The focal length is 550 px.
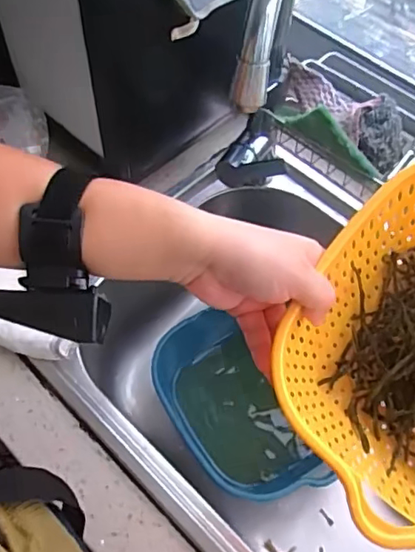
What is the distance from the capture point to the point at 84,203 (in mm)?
316

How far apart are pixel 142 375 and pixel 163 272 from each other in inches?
19.14

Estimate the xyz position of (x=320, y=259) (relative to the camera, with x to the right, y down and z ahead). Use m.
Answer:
(0.075, -0.011, 0.361)

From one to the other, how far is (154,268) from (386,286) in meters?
0.198

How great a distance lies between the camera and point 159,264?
1.085 ft

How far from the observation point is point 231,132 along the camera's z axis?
30.55 inches

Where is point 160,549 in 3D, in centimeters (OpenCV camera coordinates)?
(-4.3, 24.9, 49.9)

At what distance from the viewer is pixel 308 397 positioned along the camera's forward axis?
394mm

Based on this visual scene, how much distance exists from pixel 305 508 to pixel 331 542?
0.050m

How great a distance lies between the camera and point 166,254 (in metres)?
0.326

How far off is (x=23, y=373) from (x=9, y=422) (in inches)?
2.07

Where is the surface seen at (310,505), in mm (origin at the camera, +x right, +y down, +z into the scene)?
(135, 302, 721)

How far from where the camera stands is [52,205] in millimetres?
313

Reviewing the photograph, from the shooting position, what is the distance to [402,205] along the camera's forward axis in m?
0.398

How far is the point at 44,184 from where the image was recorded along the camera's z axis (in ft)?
1.036

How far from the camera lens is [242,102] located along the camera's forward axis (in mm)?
424
